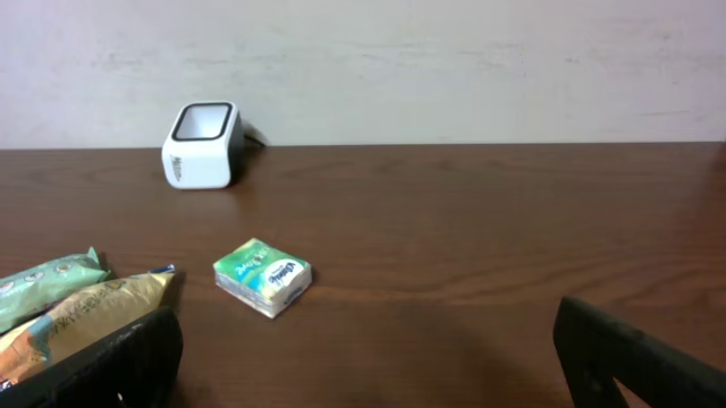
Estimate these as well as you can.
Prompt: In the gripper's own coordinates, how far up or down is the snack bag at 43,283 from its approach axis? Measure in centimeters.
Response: 11.3 centimeters down

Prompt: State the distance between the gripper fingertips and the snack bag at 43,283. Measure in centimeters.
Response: 33.0 centimeters

